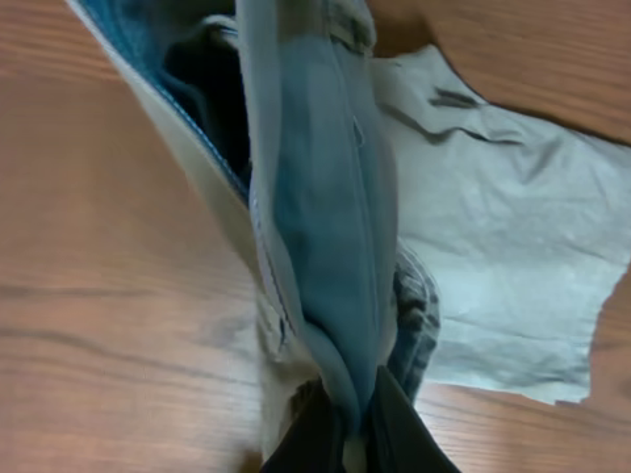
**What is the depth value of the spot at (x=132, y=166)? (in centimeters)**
40.5 centimeters

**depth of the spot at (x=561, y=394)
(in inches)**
15.5 inches

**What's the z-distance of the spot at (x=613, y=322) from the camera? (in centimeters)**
38.3 centimeters

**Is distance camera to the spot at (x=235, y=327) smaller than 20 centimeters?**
No

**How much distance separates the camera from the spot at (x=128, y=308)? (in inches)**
16.3 inches

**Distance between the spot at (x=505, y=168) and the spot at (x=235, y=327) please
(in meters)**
0.290 meters

